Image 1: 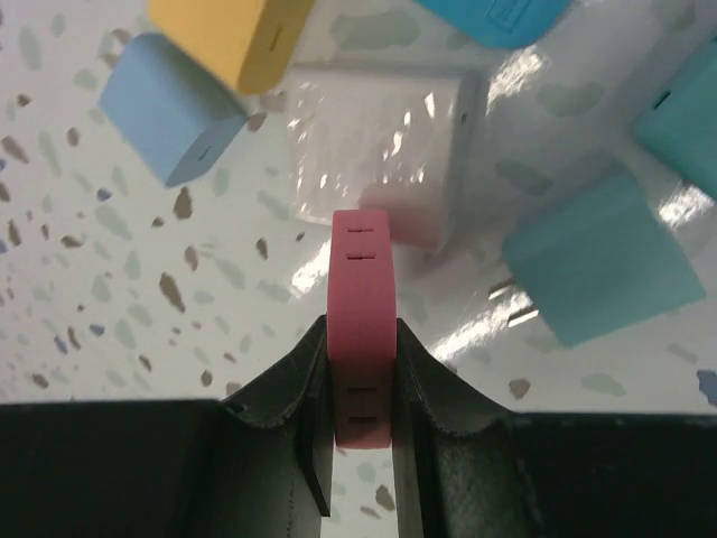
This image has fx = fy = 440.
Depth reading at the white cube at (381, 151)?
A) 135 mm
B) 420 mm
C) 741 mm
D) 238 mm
A) 135 mm
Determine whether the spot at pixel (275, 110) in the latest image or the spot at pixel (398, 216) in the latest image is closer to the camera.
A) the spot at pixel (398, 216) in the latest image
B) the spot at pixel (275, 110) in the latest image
A) the spot at pixel (398, 216) in the latest image
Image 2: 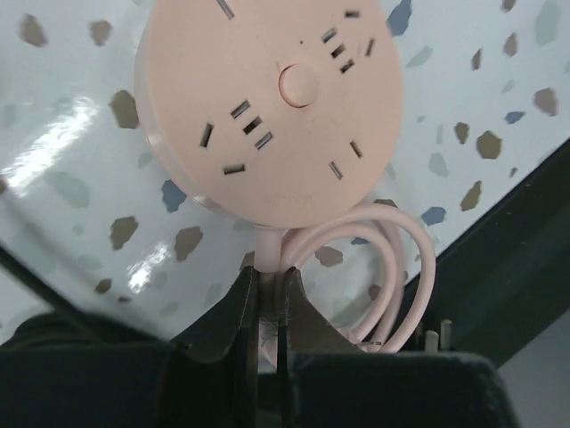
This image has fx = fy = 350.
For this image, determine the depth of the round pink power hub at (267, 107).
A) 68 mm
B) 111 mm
B) 111 mm
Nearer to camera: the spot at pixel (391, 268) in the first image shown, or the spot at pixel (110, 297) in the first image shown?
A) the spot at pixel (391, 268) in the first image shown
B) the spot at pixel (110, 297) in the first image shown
A) the spot at pixel (391, 268) in the first image shown
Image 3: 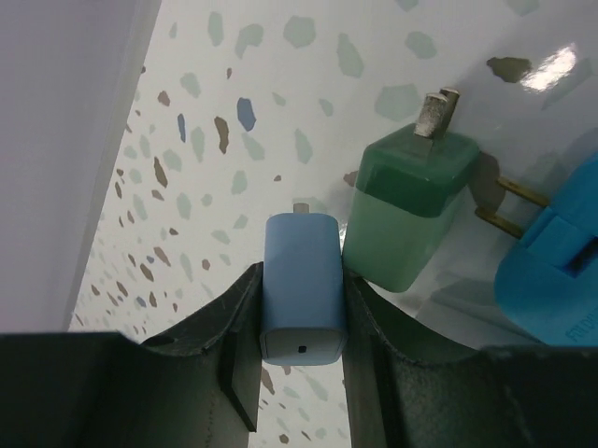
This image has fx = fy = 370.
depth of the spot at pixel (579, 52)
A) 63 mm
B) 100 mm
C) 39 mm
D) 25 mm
B) 100 mm
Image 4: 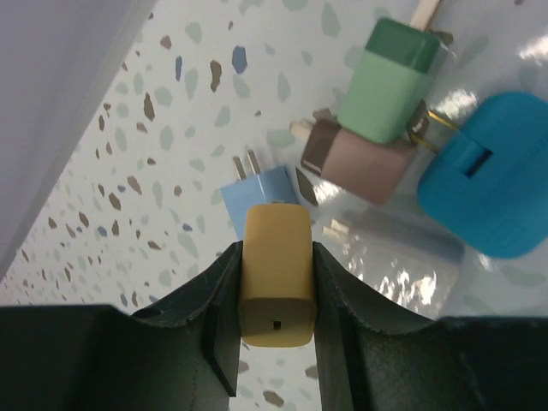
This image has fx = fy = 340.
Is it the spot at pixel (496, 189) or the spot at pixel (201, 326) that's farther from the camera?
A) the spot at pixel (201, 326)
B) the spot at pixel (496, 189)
B) the spot at pixel (496, 189)
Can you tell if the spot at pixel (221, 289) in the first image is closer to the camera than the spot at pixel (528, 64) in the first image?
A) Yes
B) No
B) No
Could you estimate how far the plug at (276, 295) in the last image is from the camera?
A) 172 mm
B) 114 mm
B) 114 mm
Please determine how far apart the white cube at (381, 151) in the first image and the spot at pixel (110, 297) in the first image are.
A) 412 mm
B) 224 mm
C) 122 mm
B) 224 mm
